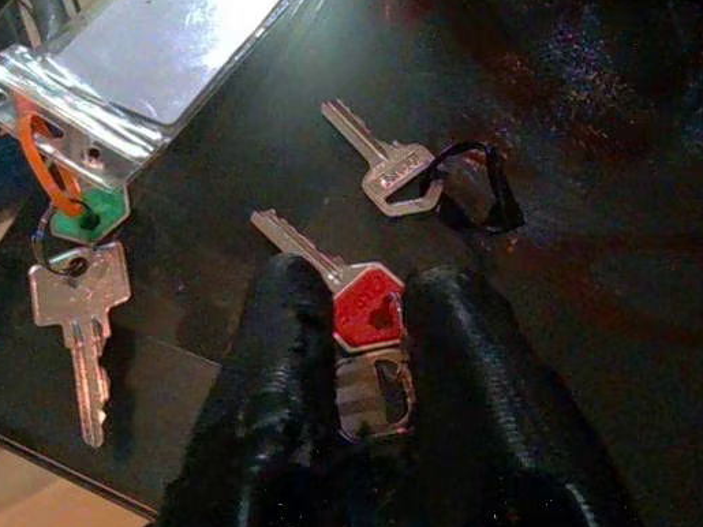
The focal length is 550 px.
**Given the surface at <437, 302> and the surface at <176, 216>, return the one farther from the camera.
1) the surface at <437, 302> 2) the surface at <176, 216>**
2

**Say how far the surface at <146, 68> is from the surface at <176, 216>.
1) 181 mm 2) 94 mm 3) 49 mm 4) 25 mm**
3

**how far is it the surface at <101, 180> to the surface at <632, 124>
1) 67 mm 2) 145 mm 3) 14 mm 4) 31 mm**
2

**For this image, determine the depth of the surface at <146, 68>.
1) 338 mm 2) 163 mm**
2

